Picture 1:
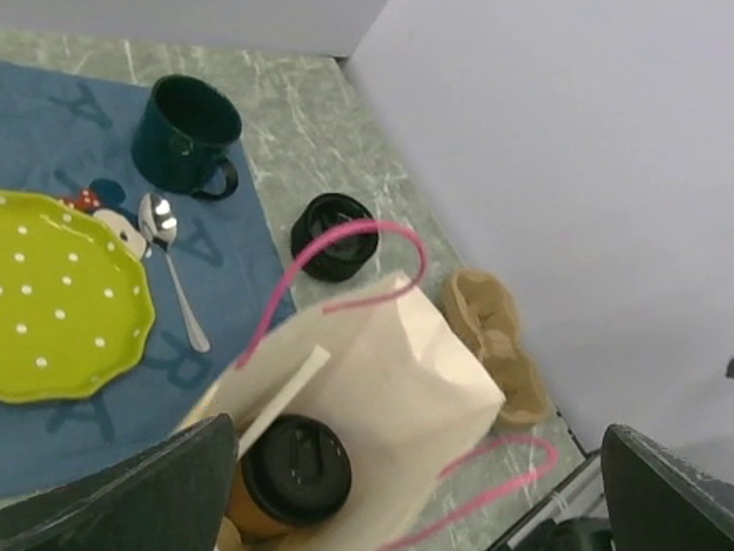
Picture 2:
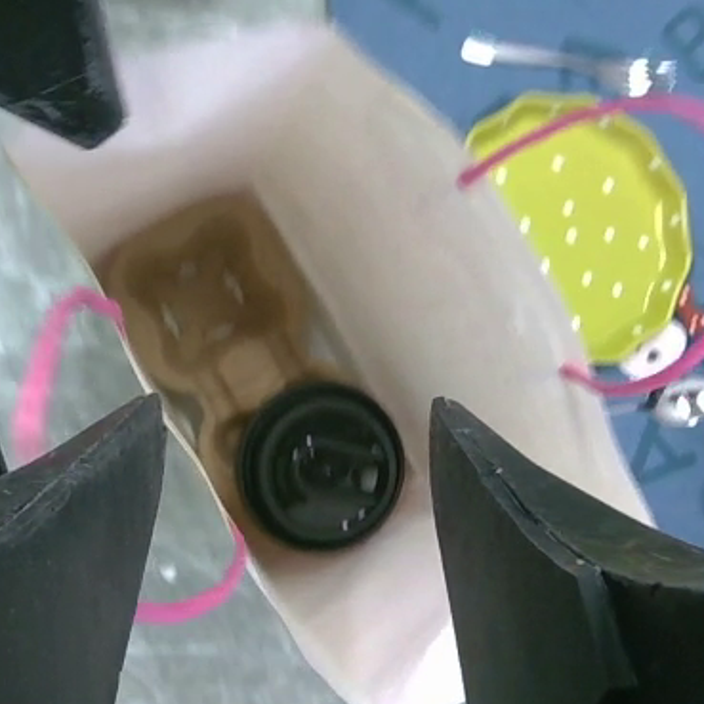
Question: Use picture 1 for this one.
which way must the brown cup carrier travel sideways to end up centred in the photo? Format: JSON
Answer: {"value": "left"}

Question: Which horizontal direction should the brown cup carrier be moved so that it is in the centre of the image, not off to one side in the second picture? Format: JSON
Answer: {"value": "right"}

